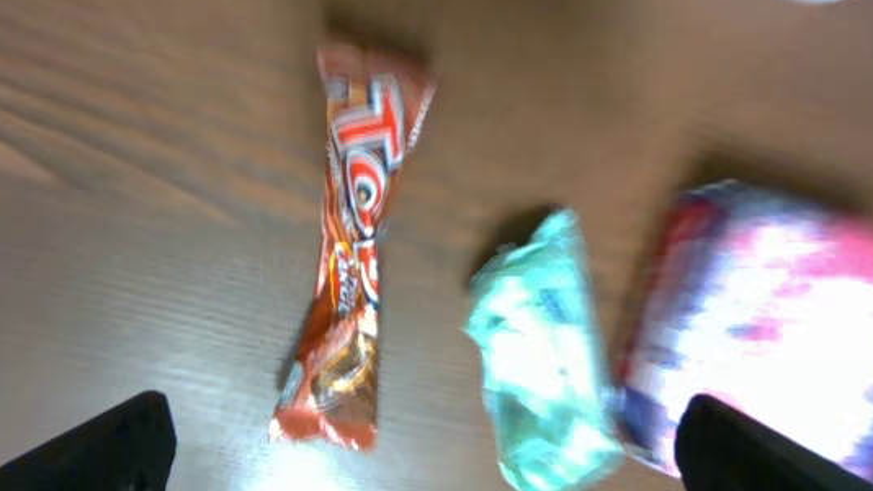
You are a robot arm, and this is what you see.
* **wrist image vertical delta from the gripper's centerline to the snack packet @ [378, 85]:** Up 3.3 centimetres.
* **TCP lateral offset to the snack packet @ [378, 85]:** Left 1.6 centimetres.
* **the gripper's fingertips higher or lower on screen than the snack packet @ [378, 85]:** Lower.
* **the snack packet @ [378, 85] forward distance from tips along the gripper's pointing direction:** 14.4 centimetres.
